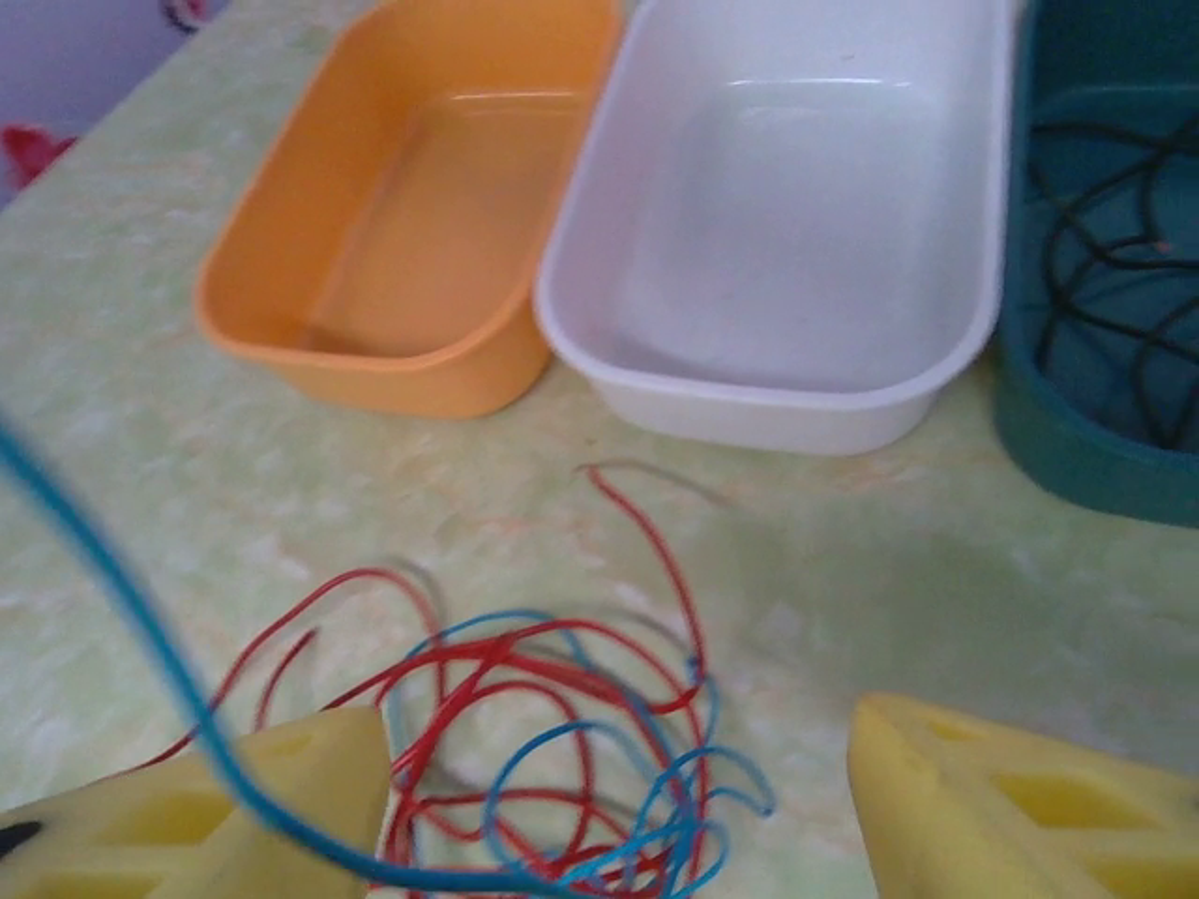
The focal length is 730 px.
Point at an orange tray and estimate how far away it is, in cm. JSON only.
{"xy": [368, 272], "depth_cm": 39.3}
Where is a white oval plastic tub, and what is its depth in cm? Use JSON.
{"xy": [772, 266], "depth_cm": 33.9}
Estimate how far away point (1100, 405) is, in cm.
27.6
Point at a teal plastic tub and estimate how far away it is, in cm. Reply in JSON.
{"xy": [1100, 132], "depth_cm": 33.0}
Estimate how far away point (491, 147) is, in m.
0.416
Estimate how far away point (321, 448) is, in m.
0.350
